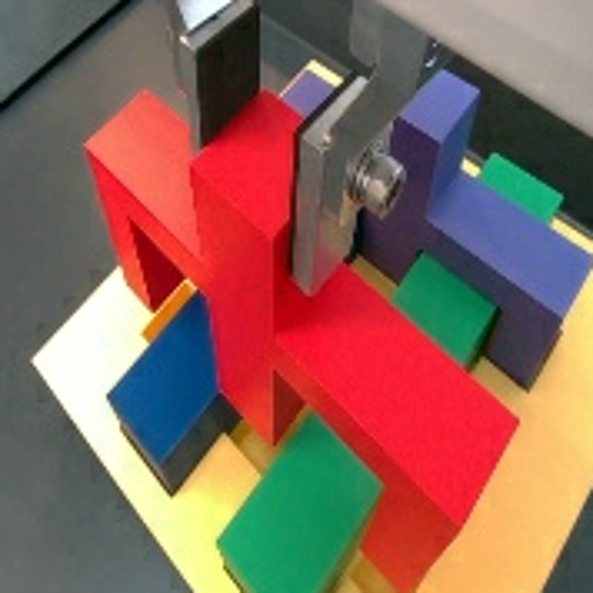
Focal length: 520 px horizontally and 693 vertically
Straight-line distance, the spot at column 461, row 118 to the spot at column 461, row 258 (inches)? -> approx. 1.8 inches
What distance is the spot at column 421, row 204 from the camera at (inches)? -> approx. 9.3 inches
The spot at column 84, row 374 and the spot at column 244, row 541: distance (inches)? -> approx. 4.6 inches
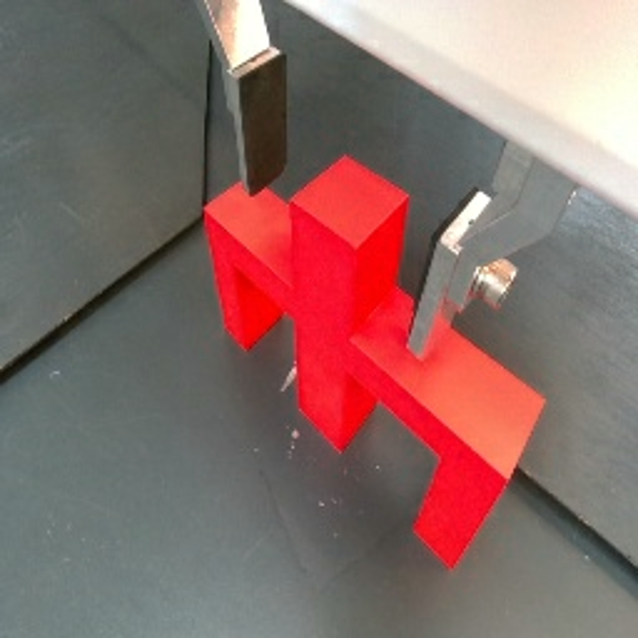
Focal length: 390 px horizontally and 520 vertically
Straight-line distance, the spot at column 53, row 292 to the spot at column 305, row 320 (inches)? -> approx. 6.5 inches
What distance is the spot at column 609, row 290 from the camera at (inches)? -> approx. 6.7 inches
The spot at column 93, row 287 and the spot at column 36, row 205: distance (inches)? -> approx. 1.8 inches
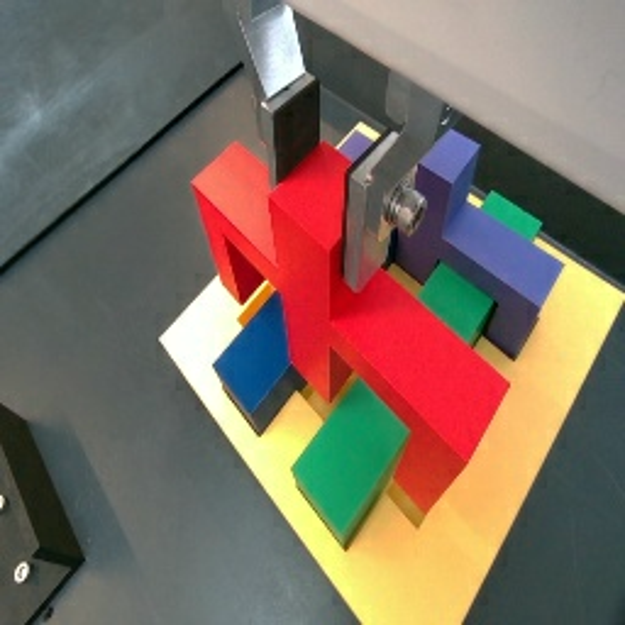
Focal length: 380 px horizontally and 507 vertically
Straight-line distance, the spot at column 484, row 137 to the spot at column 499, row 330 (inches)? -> approx. 6.7 inches
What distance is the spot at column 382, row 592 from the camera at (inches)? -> approx. 7.8 inches
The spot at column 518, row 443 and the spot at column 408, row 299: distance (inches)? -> approx. 4.6 inches
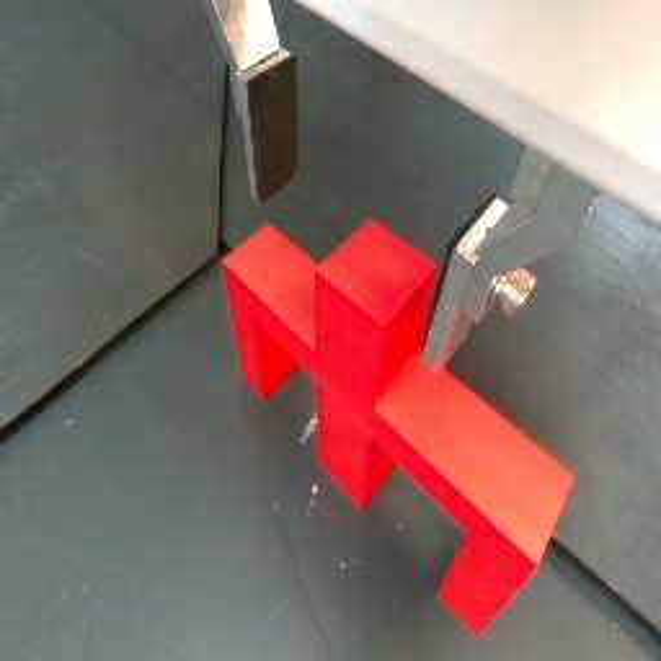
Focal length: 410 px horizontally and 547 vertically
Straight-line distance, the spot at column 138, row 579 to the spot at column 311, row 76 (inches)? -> approx. 9.4 inches
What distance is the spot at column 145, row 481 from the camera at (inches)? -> approx. 8.2 inches
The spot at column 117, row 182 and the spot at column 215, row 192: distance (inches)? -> approx. 2.6 inches
